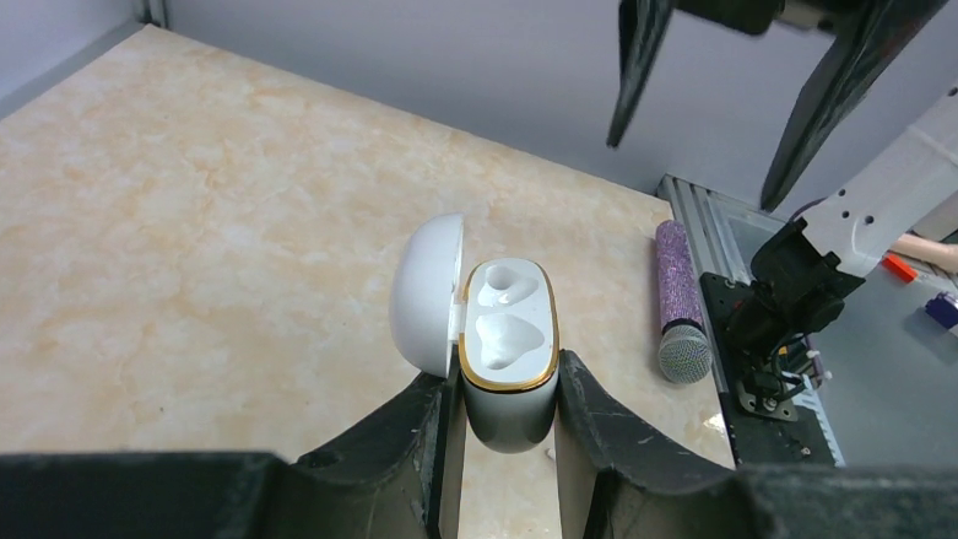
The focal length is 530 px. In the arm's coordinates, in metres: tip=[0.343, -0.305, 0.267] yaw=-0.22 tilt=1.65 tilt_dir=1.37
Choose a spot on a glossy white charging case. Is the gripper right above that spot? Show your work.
Glossy white charging case: pixel (493, 316)
Going straight down, the gripper lands at: (507, 363)
Error right in the image ≈ -0.011 m
Error up in the image ≈ -0.011 m, after correcting for the viewing angle (in raw pixels, the point is above the landing spot)
Image right, in the arm's axes = (cos(yaw), sin(yaw)) = (cos(-0.22), sin(-0.22)) = (0.976, -0.218)
Image up, in the arm's axes = (-sin(yaw), cos(yaw)) = (0.218, 0.976)
Move = error right × image right + error up × image up = -0.011 × (0.976, -0.218) + (-0.011) × (0.218, 0.976) = (-0.013, -0.008) m
New position = tip + move = (0.343, -0.305) + (-0.013, -0.008) = (0.330, -0.313) m
Length of the move = √((-0.013)² + (-0.008)²) = 0.015 m
Lined up (within 0.02 m)? 0.015 < 0.02, so yes
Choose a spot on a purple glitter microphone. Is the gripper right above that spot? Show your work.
Purple glitter microphone: pixel (685, 352)
Going straight down, the gripper lands at: (507, 363)
Error right in the image ≈ 0.235 m
Error up in the image ≈ 0.220 m
Image right, in the arm's axes = (cos(yaw), sin(yaw)) = (cos(-0.22), sin(-0.22)) = (0.976, -0.218)
Image up, in the arm's axes = (-sin(yaw), cos(yaw)) = (0.218, 0.976)
Move = error right × image right + error up × image up = 0.235 × (0.976, -0.218) + 0.220 × (0.218, 0.976) = (0.277, 0.163) m
New position = tip + move = (0.343, -0.305) + (0.277, 0.163) = (0.620, -0.142) m
Length of the move = √(0.277² + 0.163²) = 0.321 m
Lined up (within 0.02 m)? 0.321 ≥ 0.02, so no
